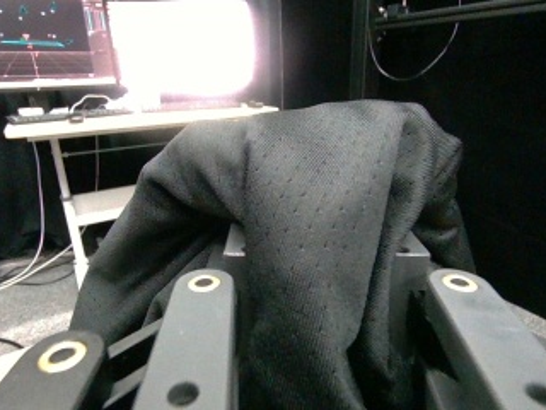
Operator: Is the spot at pixel x=388, y=199 in excess of 10 cm from the lens? True or false?
Robot: false
Operator: Find the distance between the spot at pixel x=432, y=328 and the camera.
Robot: about 7.1 cm
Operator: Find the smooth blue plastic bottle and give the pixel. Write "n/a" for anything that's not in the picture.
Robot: n/a
Operator: Can you measure the black garment @ x=321, y=222 to the spot at pixel x=383, y=340? Write "n/a" for anything that's not in the picture.
Robot: about 2.7 cm
